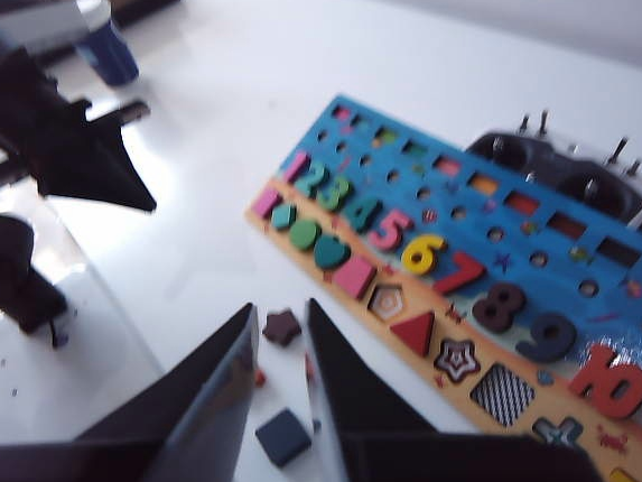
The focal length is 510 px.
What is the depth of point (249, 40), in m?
0.73
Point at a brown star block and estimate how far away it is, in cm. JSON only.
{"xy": [284, 327], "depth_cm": 39.4}
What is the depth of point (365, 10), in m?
0.71
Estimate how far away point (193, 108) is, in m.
0.65
